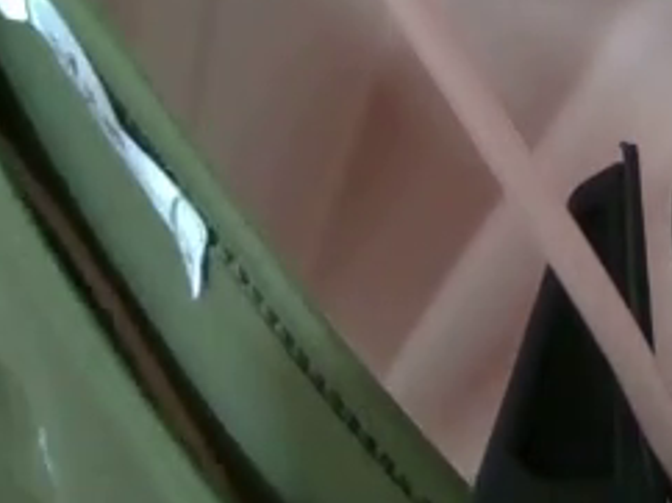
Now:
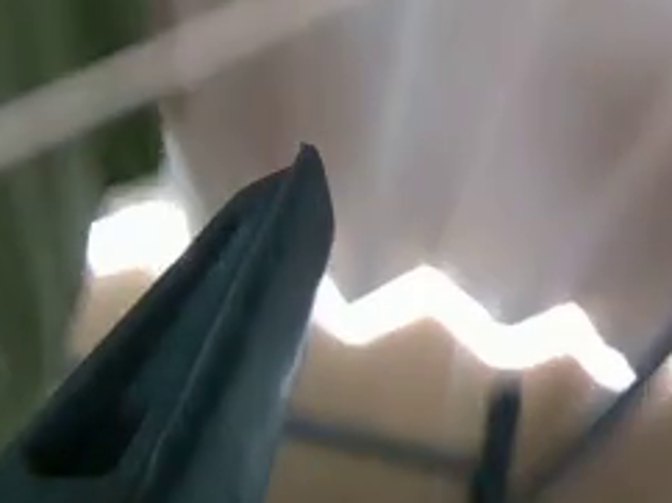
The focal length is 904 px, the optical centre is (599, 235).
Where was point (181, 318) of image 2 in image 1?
on the gripper
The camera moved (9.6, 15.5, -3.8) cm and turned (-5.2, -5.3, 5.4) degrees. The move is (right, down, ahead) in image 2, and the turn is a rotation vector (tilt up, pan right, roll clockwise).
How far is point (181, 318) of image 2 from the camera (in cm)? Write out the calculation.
Same point in image 1: it moves with the camera, so can't triangulate
Depth by eye ≈ 12.5 cm
